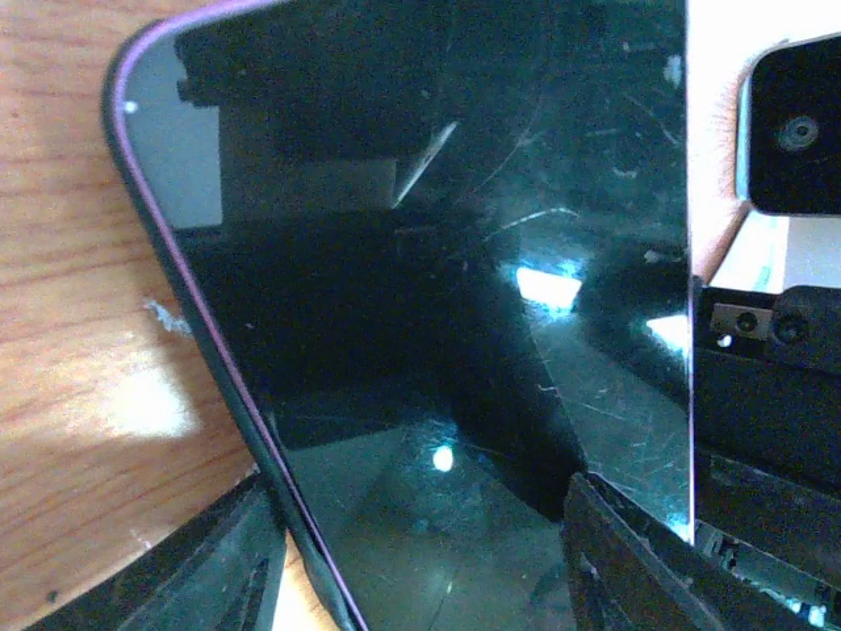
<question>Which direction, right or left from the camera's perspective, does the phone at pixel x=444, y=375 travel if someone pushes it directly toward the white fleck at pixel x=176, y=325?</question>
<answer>left</answer>
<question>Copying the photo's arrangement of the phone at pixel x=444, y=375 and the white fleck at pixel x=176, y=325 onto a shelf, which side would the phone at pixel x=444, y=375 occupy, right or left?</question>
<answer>right</answer>
